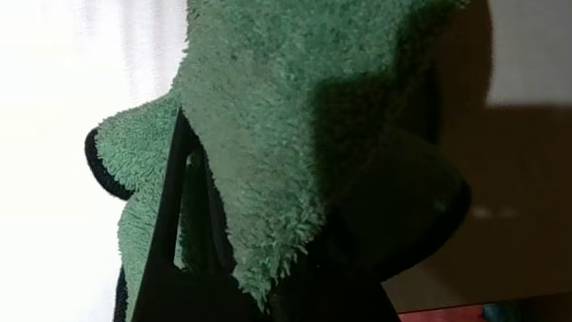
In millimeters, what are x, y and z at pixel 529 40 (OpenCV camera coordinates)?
(114, -58, 274)

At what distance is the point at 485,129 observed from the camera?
278 millimetres

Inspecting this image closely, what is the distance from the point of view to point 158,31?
0.933 ft

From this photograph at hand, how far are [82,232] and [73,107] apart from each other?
0.072 metres

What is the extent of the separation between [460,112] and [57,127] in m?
0.217

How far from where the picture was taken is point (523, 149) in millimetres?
278

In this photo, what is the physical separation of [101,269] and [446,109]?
204 mm

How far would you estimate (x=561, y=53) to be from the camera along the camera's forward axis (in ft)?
0.896

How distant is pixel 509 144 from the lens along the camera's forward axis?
0.911 ft

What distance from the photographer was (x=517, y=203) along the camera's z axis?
27.9 cm

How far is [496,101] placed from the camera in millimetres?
276

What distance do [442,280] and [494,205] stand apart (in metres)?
0.045

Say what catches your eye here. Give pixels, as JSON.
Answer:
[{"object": "cloth", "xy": [318, 23]}]

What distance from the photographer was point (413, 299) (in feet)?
0.935

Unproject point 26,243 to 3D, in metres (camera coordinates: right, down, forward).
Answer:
(-0.153, 0.050, 0.297)
